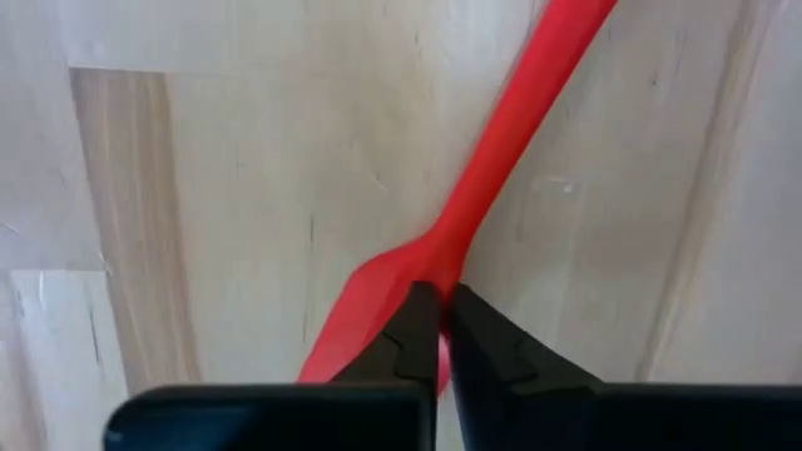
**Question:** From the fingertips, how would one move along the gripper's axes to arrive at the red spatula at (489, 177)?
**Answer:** right by 7 millimeters; up by 37 millimeters; back by 16 millimeters

